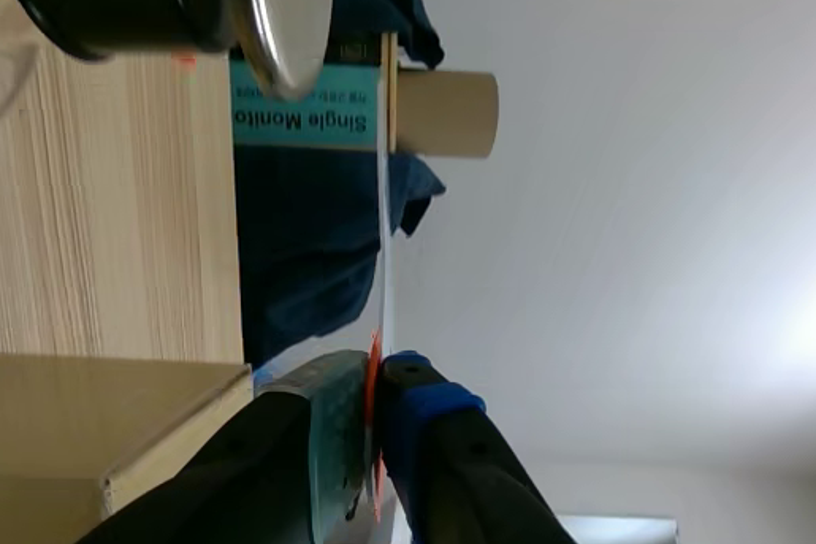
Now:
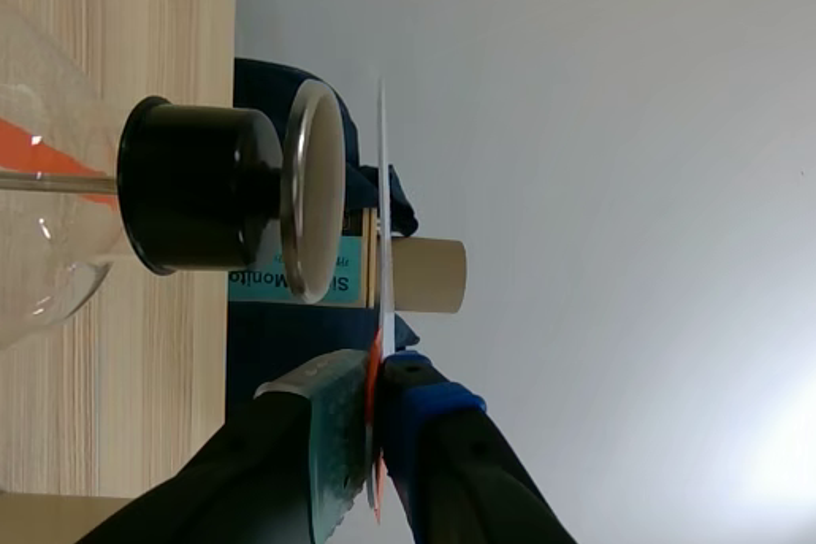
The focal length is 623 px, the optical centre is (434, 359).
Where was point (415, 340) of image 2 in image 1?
[441, 189]
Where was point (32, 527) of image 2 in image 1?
[13, 390]
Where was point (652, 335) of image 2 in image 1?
[696, 187]
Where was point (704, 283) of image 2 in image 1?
[760, 126]
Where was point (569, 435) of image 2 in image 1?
[601, 294]
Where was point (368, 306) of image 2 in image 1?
[388, 150]
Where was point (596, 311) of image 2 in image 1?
[637, 160]
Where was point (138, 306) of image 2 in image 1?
[126, 146]
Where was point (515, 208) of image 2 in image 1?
[553, 39]
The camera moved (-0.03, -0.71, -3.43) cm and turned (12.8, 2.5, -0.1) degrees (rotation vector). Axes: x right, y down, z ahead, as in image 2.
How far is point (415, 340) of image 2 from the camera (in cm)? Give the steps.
Match in image 1: (441, 189)
Lens distortion: small
With the camera's turn undone = (441, 189) rotated by (-12.8, -2.5, 0.1) degrees = (414, 332)
Disparity in y = 332 - 340 = -8 px, too small to triangulate
Depth by eye ≈ 74.3 cm
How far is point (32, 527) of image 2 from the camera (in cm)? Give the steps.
Match in image 1: (13, 390)
Lens distortion: small
With the camera's turn undone = (13, 390) rotated by (-12.8, -2.5, 0.1) degrees = (-45, 536)
Disparity in x = -45 - 32 = -77 px
Pixels from centre = -45 - 434 = -479 px
Depth = (focal length * move right - pixels from centre * move ahead) / disparity = (623 * (-0.03) - (-479) * (-3.43)) / (-77) = (-18.69 - 1642.97) / (-77) = -1661.66 / (-77) = 21.6 cm
